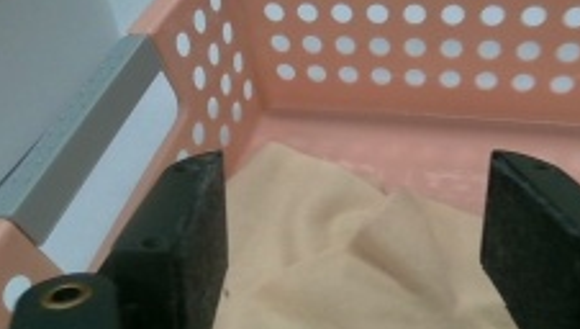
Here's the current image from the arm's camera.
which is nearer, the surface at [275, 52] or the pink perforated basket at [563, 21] Looking at the surface at [275, 52] and the pink perforated basket at [563, 21], what sits nearer the lens is the pink perforated basket at [563, 21].
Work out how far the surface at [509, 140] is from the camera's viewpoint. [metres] The surface at [509, 140] appears at a camera distance of 0.235m.
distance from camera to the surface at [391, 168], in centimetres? From the lens, the surface at [391, 168] is about 23.6cm away.
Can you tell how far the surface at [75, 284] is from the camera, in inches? The surface at [75, 284] appears at a camera distance of 2.7in.
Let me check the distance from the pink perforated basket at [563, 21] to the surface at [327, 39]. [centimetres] Measured point to point, the pink perforated basket at [563, 21] and the surface at [327, 39] are 9.4cm apart.
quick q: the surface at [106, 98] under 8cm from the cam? No.
